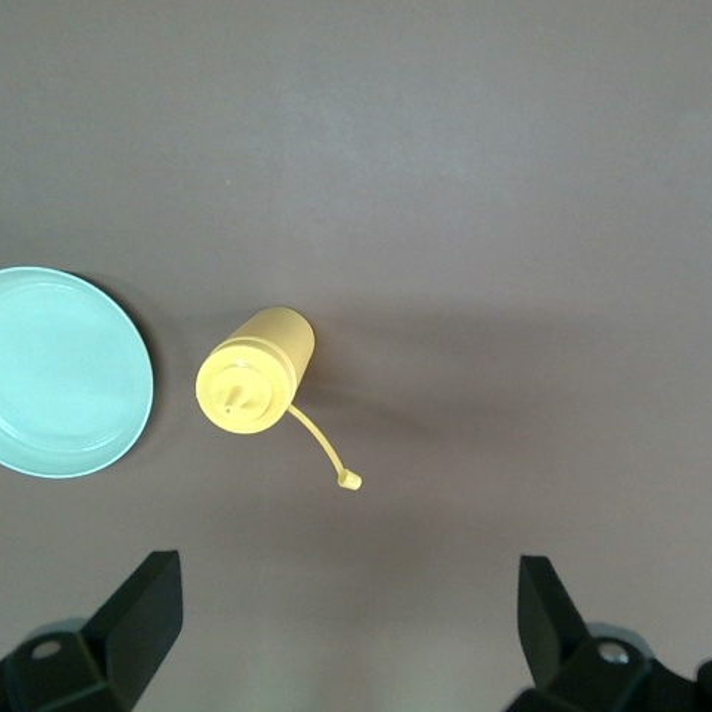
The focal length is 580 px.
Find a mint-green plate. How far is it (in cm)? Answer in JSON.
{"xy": [42, 370], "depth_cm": 53.7}
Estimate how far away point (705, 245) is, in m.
0.520
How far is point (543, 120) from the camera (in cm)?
49.4
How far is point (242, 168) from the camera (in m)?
0.502
